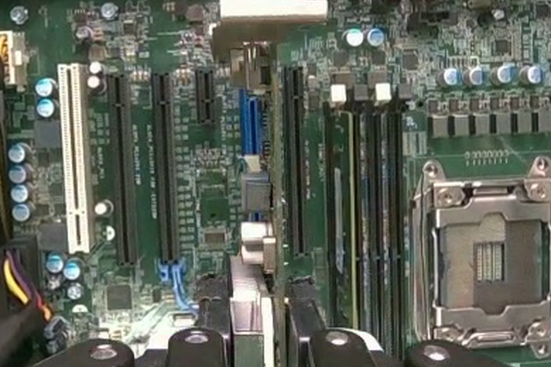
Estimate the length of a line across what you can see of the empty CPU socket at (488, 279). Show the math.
Real size ≈ 8.4 cm
Endpoints: (487, 178), (490, 346)
Size in the image = sqrt((490 - 487)^2 + (346 - 178)^2) = 168 px
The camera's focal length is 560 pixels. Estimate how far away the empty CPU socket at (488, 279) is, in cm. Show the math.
Distance = focal length * real size / size in the image = 560 * 8.4 / 168 = 28.0 cm
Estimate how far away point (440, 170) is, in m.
0.269
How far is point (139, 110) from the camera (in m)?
0.262
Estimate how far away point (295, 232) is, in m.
0.265
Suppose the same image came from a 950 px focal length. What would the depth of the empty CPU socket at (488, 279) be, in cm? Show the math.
Distance = focal length * real size / size in the image = 950 * 8.4 / 168 = 47.5 cm
